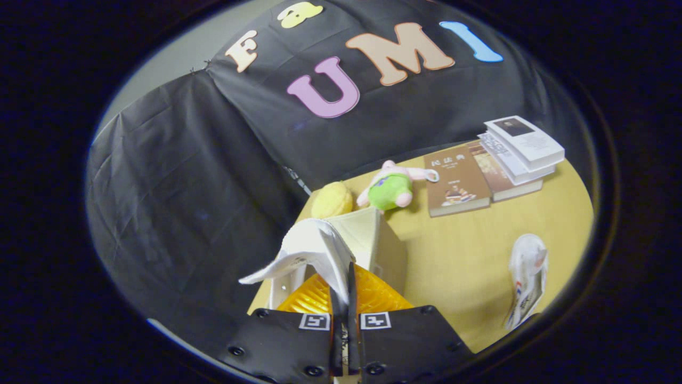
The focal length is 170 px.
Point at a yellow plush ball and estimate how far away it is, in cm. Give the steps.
Location: (331, 200)
Opposite edges: (312, 203), (351, 195)
Apparent size = sqrt((351 - 312)^2 + (203 - 195)^2) = 40 px
True size ≈ 15.3 cm
Distance from the camera = focal length * true size / apparent size = 170 * 15.3 / 40 = 65.0 cm
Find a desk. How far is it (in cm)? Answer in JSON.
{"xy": [468, 250], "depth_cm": 29.0}
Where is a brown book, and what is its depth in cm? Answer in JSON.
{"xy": [457, 181], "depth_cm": 40.5}
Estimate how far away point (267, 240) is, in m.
0.814
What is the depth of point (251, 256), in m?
0.707
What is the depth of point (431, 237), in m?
0.373
